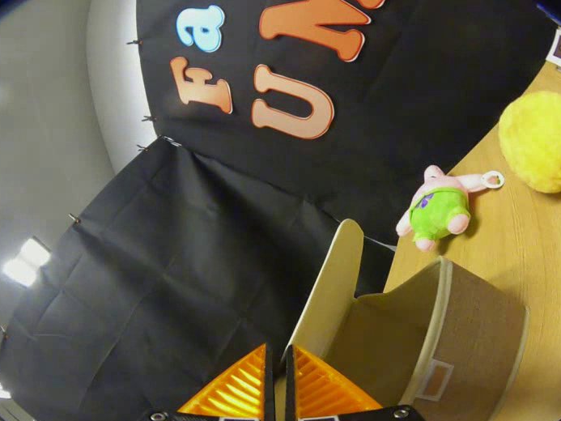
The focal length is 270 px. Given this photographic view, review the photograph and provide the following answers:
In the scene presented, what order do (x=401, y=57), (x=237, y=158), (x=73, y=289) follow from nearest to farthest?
(x=401, y=57) → (x=73, y=289) → (x=237, y=158)

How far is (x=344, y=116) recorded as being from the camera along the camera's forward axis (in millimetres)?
773

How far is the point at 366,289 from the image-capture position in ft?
3.485

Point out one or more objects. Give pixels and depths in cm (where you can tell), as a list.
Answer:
- storage box (467, 346): 14.4 cm
- wooden table (548, 242)
- yellow fluffy ball (546, 141)

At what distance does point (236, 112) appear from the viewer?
98.8 centimetres

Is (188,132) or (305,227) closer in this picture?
(305,227)

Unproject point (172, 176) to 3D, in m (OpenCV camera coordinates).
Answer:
(-0.520, -0.201, 1.214)

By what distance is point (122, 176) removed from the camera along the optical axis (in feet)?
3.810

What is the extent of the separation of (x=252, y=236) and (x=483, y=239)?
0.849 meters

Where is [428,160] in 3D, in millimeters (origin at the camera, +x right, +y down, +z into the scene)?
(456, -188, 725)

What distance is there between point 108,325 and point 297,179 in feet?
3.318

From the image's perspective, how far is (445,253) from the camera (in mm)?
484

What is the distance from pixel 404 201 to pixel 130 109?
1651 mm

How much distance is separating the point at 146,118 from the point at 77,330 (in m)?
1.322

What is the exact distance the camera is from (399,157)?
2.557 feet

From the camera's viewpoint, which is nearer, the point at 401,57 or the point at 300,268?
the point at 401,57

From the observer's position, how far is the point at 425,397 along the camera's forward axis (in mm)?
116

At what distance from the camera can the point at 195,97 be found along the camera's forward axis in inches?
40.32
